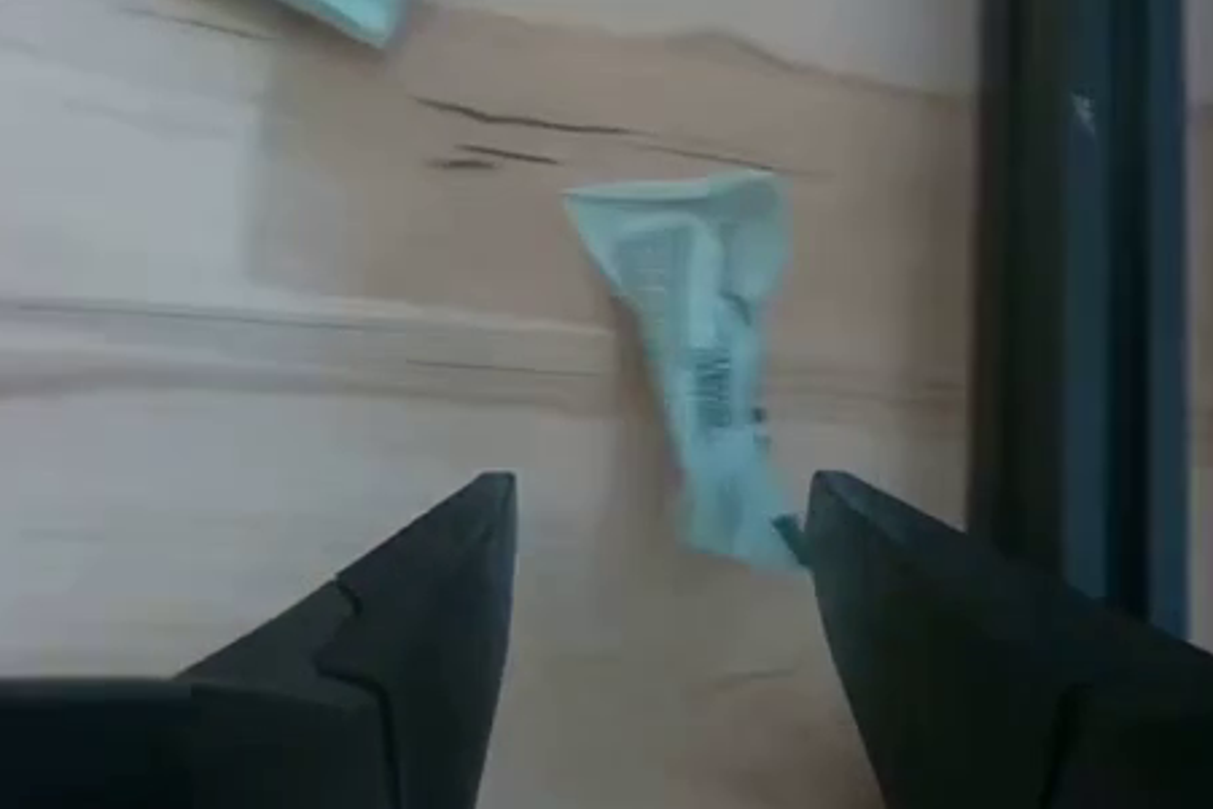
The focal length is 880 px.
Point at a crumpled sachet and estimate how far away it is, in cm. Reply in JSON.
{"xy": [700, 356], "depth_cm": 11.2}
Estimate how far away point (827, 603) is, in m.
0.099
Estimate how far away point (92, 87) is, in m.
0.116
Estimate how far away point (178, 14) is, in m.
0.119
